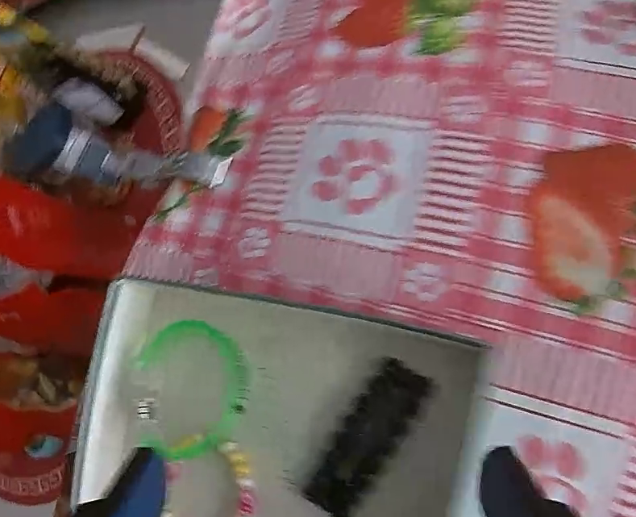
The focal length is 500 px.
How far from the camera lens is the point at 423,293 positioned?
232 mm

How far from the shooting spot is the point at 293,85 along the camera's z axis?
299 millimetres

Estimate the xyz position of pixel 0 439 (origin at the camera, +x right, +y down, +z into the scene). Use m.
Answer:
(-0.331, 0.176, 0.412)

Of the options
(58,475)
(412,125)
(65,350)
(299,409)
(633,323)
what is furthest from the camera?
(58,475)

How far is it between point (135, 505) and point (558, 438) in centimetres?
17.7

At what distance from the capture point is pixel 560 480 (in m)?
0.182

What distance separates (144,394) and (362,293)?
14.6cm

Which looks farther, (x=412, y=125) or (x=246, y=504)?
(x=412, y=125)

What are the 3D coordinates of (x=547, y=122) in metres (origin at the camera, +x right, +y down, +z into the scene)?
(0.115, -0.072, 0.226)

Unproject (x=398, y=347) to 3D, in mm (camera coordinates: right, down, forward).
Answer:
(37, 40, 220)

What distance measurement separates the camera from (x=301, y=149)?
0.929 feet

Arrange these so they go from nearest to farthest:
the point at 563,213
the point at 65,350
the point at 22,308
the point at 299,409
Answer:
the point at 563,213
the point at 299,409
the point at 22,308
the point at 65,350

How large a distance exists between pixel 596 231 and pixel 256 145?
0.652 feet

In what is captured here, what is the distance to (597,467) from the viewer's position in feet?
0.581

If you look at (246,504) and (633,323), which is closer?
(633,323)

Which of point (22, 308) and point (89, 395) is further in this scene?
point (22, 308)

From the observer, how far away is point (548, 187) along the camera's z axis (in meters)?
0.218

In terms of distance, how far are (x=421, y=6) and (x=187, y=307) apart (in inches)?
9.07

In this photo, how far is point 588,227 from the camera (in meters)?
0.206

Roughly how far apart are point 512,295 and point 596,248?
4.7 cm

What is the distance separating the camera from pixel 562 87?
227 millimetres

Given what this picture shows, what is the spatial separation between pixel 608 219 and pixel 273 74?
219 mm

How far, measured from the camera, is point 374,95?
27.2cm
